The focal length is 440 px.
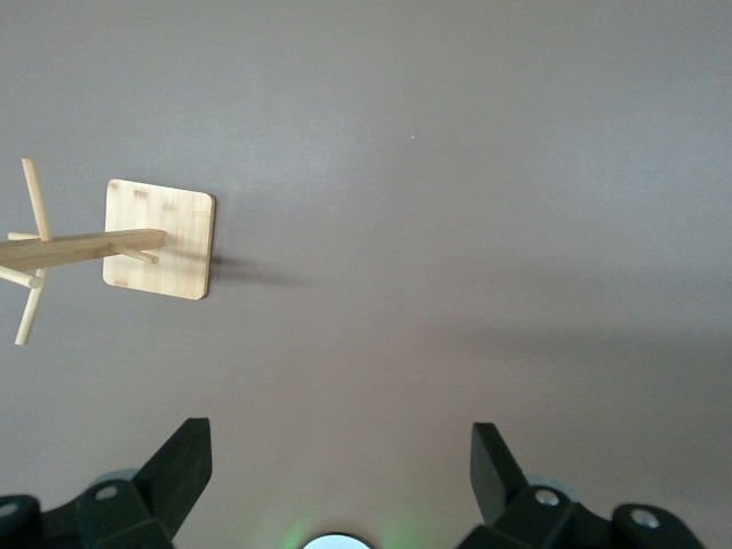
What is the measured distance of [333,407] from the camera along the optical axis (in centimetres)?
68.6

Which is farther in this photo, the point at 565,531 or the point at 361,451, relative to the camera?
the point at 361,451

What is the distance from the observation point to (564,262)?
24.63 inches

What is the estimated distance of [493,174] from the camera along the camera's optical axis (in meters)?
0.615

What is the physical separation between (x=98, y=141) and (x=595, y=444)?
869 mm

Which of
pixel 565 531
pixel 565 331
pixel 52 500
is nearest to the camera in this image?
pixel 565 531

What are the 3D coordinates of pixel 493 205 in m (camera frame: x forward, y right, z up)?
(0.622, 0.174, 0.104)

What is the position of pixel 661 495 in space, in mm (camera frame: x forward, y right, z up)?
(665, 442, -328)

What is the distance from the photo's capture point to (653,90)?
0.583 meters

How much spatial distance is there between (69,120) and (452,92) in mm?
561

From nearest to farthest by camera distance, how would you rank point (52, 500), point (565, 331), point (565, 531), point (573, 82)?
point (565, 531) → point (573, 82) → point (565, 331) → point (52, 500)

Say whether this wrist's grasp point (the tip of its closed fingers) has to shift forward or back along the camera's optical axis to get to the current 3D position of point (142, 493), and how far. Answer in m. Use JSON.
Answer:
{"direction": "back", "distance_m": 0.052}

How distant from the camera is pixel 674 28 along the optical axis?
571 mm

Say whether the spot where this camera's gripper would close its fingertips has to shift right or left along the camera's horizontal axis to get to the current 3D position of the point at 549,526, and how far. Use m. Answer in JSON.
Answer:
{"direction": "right", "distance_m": 0.049}

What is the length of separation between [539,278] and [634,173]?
18.9cm

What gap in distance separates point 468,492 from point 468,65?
2.065ft

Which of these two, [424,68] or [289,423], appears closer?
[424,68]

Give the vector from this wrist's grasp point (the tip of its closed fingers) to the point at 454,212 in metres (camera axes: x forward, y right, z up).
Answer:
(0.463, 0.131, 0.157)

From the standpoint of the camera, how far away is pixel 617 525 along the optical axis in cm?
9.7

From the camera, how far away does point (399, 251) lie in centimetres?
64.2

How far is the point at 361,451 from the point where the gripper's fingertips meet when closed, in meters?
0.568

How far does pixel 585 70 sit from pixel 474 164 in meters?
0.188

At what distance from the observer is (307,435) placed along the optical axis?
0.697m

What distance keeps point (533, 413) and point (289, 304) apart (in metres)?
0.400

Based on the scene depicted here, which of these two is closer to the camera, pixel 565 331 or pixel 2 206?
pixel 565 331

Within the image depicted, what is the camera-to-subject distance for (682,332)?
2.057 ft

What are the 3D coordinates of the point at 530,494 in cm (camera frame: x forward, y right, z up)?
(10.7, 3.9, -5.3)
